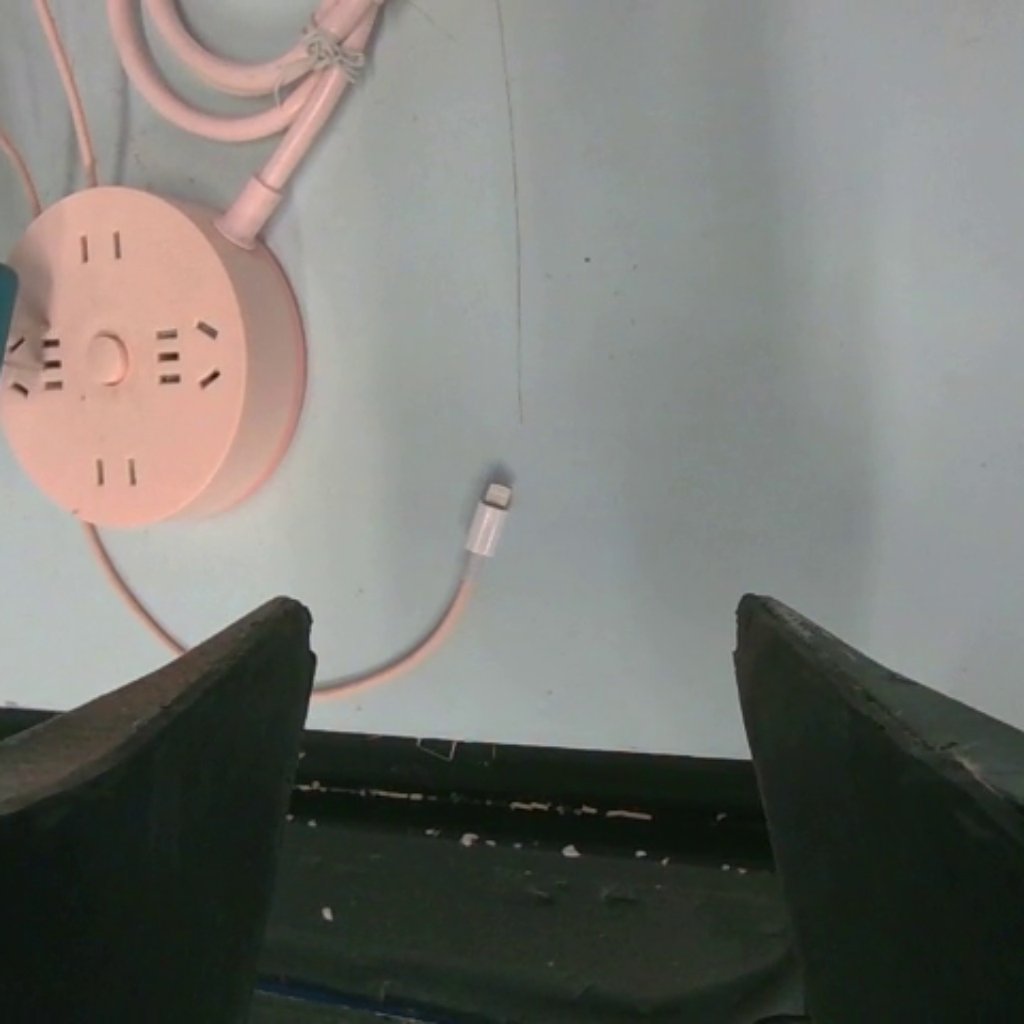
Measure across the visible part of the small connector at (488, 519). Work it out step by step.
Physical size ~ 2.1 cm
Edges: (478, 554), (499, 485)
Size in pixels = sqrt((499 - 478)**2 + (554 - 485)**2) = 72 px
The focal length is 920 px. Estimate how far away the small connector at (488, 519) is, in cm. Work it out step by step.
Depth = focal length * physical size / size in pixels = 920 * 2.1 / 72 = 26.8 cm
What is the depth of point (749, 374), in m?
0.232
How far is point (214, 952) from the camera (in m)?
0.106
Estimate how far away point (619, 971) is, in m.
0.261
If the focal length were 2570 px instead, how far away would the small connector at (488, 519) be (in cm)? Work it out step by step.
Depth = focal length * physical size / size in pixels = 2570 * 2.1 / 72 = 75.0 cm
